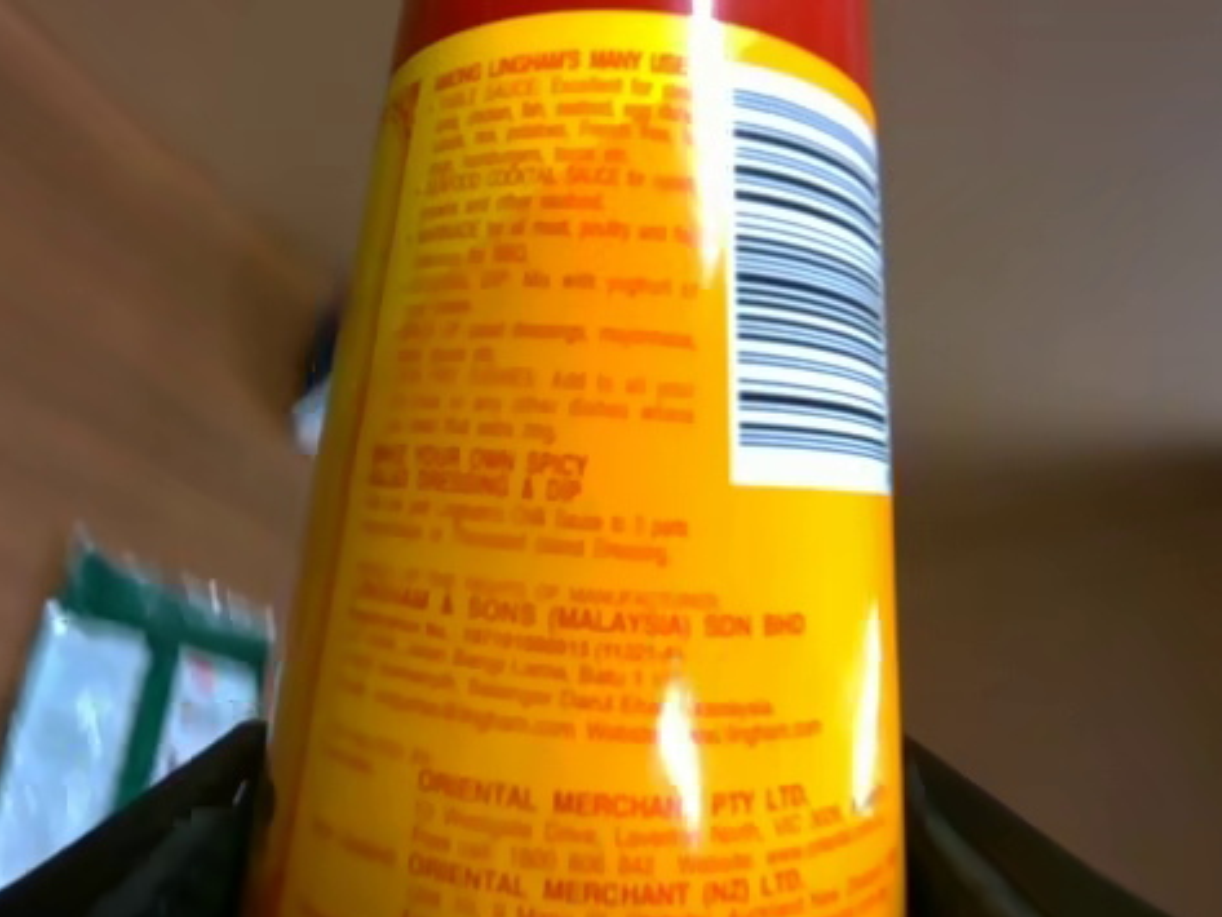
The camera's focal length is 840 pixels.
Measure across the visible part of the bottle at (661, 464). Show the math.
Physical size ≈ 5.4 cm
Opposite edges: (321, 464), (890, 464)
Apparent size = 890 - 321 = 569 px
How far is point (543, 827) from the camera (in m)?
0.061
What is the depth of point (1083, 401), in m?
0.804
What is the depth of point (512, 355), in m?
0.069
